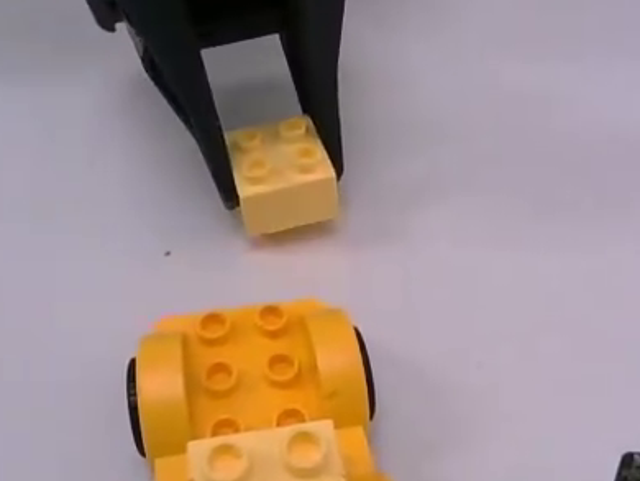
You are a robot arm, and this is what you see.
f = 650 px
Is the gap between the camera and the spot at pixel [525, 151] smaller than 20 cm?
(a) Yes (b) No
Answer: (b)
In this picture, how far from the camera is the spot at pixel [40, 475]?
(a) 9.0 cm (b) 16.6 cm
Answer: (b)
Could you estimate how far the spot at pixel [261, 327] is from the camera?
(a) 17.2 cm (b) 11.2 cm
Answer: (a)
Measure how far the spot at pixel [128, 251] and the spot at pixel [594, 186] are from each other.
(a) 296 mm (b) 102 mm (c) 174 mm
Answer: (c)
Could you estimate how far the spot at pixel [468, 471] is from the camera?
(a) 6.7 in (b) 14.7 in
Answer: (a)
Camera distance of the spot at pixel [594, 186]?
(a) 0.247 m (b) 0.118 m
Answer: (a)
